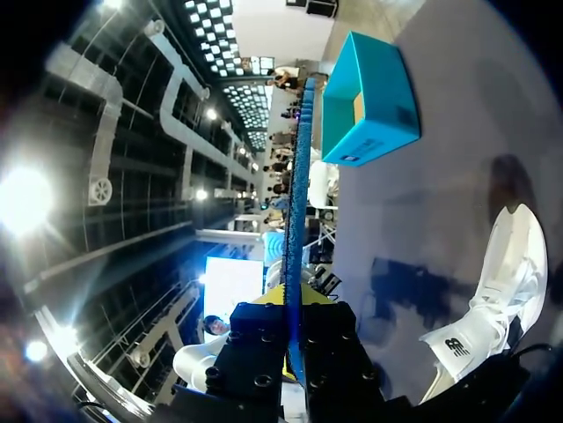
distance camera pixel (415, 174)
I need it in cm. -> 32.9 centimetres
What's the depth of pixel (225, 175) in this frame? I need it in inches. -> 295.2 inches
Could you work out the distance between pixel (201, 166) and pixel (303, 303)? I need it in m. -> 7.341 metres
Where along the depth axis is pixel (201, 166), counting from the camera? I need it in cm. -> 624.3 centimetres
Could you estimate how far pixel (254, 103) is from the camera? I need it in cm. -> 659.4 centimetres
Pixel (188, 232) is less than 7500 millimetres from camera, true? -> yes
